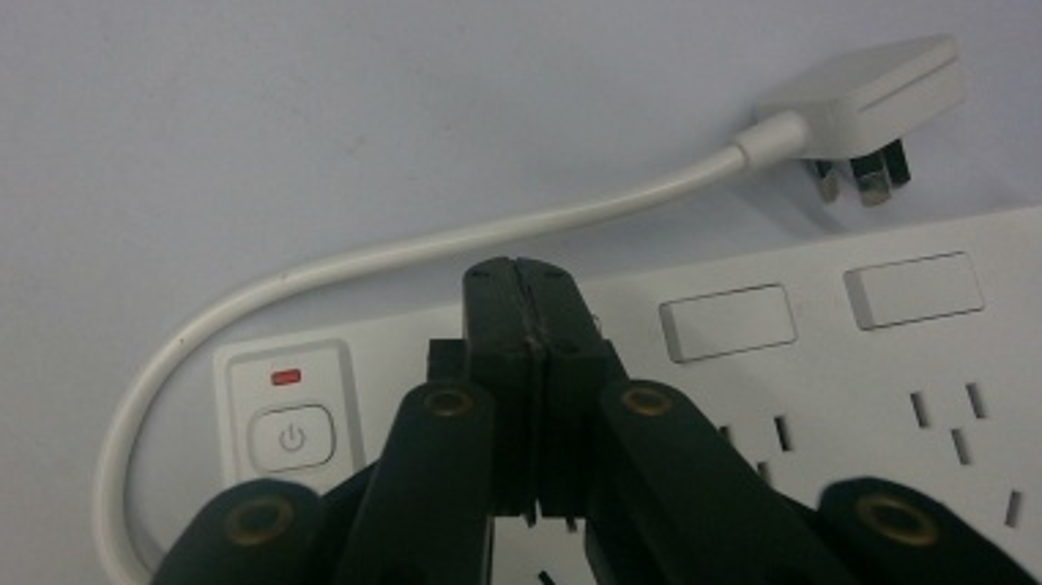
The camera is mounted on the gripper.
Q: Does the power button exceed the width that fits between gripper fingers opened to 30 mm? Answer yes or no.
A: No.
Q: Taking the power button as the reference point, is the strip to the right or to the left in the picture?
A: Right.
